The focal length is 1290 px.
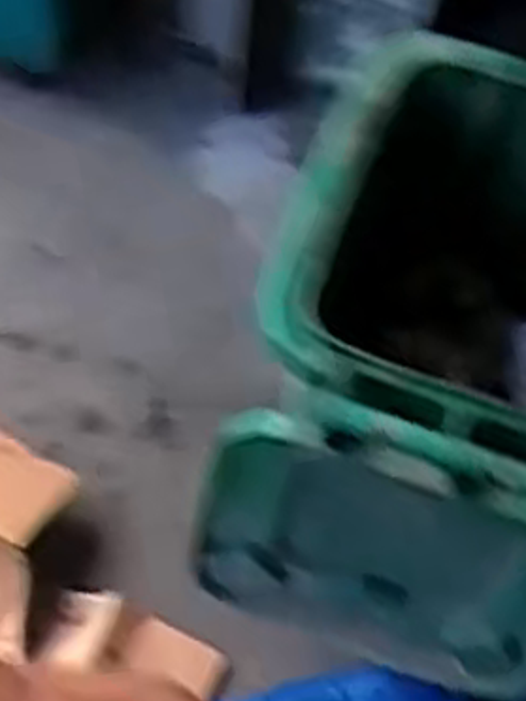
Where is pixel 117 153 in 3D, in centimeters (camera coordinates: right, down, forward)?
(-20.0, -26.9, 178.5)

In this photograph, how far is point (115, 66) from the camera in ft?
6.20

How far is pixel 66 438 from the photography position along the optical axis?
5.241 ft

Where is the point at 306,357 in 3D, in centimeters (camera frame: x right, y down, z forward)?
(3.6, 0.6, 110.0)

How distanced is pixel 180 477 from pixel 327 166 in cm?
45.0

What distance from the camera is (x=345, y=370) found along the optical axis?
1103mm

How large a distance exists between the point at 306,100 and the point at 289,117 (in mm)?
37

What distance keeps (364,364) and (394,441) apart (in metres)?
0.08

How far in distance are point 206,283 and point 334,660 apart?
536 mm

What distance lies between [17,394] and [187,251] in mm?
293

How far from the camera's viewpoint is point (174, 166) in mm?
1782

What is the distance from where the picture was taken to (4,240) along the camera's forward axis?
5.689ft

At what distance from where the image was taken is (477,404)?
1083 millimetres

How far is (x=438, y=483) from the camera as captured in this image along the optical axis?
3.520 feet

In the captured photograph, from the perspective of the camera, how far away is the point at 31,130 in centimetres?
178.5

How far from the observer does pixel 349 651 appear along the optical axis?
141.9 centimetres

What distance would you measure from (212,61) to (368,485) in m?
0.82

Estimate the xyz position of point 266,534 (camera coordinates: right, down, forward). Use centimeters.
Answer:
(0.4, 18.9, 132.1)
